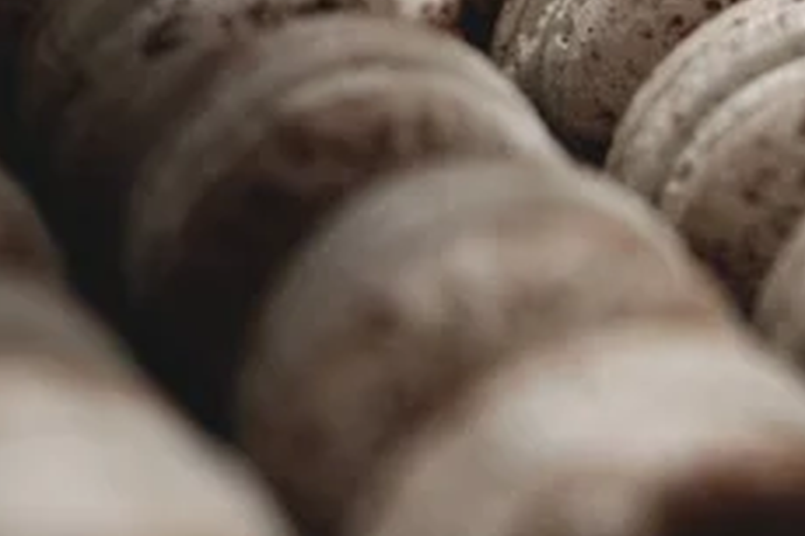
Tell me the actual length of the macaron shell @ [439, 313]. Answer in a sentence.
=> I'd say 4.0 centimeters.
How far away from the viewer does the macaron shell @ [439, 313] sit? Tell me briefly.
=> 30.4 centimeters.
